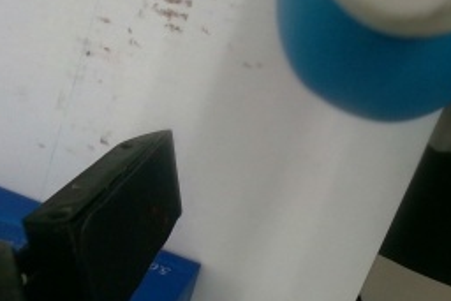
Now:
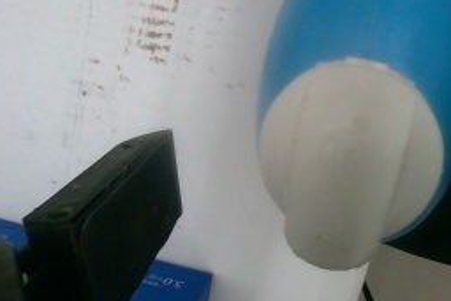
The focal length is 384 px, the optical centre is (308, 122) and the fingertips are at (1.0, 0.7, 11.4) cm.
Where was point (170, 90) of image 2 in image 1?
[181, 61]
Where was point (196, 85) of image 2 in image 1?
[211, 60]
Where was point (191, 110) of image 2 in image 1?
[201, 85]
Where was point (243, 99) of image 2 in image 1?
[260, 80]
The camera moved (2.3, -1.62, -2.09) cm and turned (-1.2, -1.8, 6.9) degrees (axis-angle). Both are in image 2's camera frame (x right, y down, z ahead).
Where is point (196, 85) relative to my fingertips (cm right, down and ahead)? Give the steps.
Same point in image 1: (211, 60)
Lens distortion: small
Without the rotation = (211, 60) rotated by (1.2, 1.8, -6.9) degrees = (216, 64)
Disparity in y = 64 - 85 = -21 px
Pixels from centre = 64 - 122 = -58 px
Depth = (focal length * move down - pixels from centre * move ahead) / disparity = (384 * (-1.62) - (-58) * (-2.09)) / (-21) = (-622.08 - 121.22) / (-21) = -743.3 / (-21) = 35.4 cm
Right of the camera = (x - centre x) * depth / focal length = (196 - 308) * 35.4 / 384 = -10.3 cm
Down from the camera = (y - centre y) * depth / focal length = (85 - 122) * 35.4 / 384 = -3.4 cm
From the fingertips = (right, down, depth) - fingertips = (-10.3, -3.4, 35.4) - (1.0, 0.7, 11.4) = (-11.3, -4.1, 24.0) cm
Between the fingers? no
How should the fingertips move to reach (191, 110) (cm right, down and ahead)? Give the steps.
Same point in image 1: (201, 85)
Lens distortion: small
Without the rotation = (201, 85) rotated by (1.2, 1.8, -6.9) degrees = (210, 90)
Disparity in y = 90 - 110 = -20 px
Pixels from centre = 90 - 122 = -32 px
Depth = (focal length * move down - pixels from centre * move ahead) / disparity = (384 * (-1.62) - (-32) * (-2.09)) / (-20) = (-622.08 - 66.88) / (-20) = -688.96 / (-20) = 34.4 cm
Right of the camera = (x - centre x) * depth / focal length = (191 - 308) * 34.4 / 384 = -10.5 cm
Down from the camera = (y - centre y) * depth / focal length = (110 - 122) * 34.4 / 384 = -1.1 cm
From the fingertips = (right, down, depth) - fingertips = (-10.5, -1.1, 34.4) - (1.0, 0.7, 11.4) = (-11.5, -1.8, 23.0) cm
Between the fingers? no
